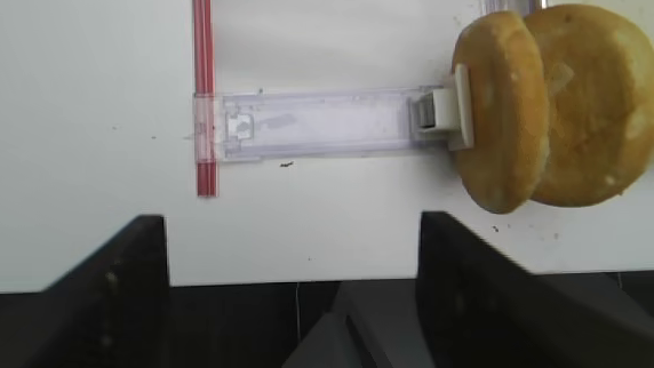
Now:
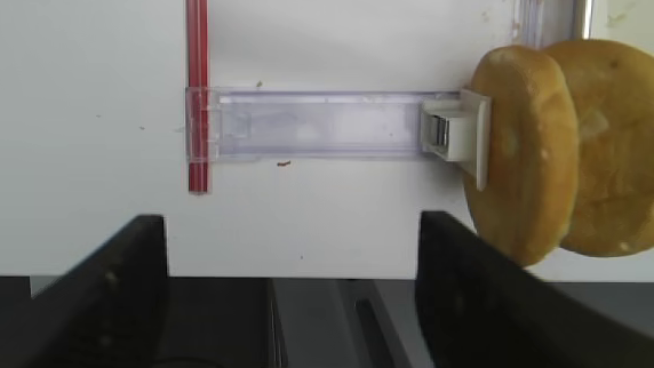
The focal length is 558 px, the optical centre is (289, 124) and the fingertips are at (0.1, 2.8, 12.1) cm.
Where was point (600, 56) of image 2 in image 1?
[556, 15]
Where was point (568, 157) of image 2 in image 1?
[535, 75]
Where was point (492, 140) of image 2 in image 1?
[473, 103]
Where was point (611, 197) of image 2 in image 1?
[588, 136]
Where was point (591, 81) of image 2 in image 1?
[552, 40]
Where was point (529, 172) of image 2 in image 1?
[505, 102]
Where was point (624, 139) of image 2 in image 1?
[588, 79]
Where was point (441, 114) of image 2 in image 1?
[427, 94]
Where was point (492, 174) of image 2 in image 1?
[477, 134]
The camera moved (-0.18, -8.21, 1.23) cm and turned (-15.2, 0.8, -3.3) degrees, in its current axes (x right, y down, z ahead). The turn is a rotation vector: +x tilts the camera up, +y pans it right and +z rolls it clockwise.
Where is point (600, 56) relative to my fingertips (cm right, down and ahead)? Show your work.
In image 1: (556, 15)
Lens distortion: small
Without the rotation = (556, 15) rotated by (15.2, -0.8, 3.3) degrees = (581, -132)
Disparity in y = -132 - 56 = -188 px
Pixels from centre = -132 - 124 = -256 px
Depth = (focal length * move down - pixels from centre * move ahead) / disparity = (558 * (-8.21) - (-256) * 1.23) / (-188) = (-4581.18 - (-314.88)) / (-188) = -4266.3 / (-188) = 22.7 cm
Right of the camera: about 12.5 cm
Down from the camera: about -2.7 cm
Offset = (right, down, depth) - fingertips = (12.5, -2.7, 22.7) - (0.1, 2.8, 12.1) = (12.4, -5.5, 10.6) cm
Between the fingers? no
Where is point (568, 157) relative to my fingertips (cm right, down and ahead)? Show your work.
In image 1: (535, 75)
Lens distortion: small
Without the rotation = (535, 75) rotated by (15.2, -0.8, 3.3) degrees = (547, -65)
Disparity in y = -65 - 157 = -222 px
Pixels from centre = -65 - 124 = -189 px
Depth = (focal length * move down - pixels from centre * move ahead) / disparity = (558 * (-8.21) - (-189) * 1.23) / (-222) = (-4581.18 - (-232.47)) / (-222) = -4348.71 / (-222) = 19.6 cm
Right of the camera = (x - centre x) * depth / focal length = (568 - 289) * 19.6 / 558 = 9.8 cm
Down from the camera = (y - centre y) * depth / focal length = (157 - 124) * 19.6 / 558 = 1.2 cm
Offset = (right, down, depth) - fingertips = (9.8, 1.2, 19.6) - (0.1, 2.8, 12.1) = (9.7, -1.6, 7.5) cm
Between the fingers? no
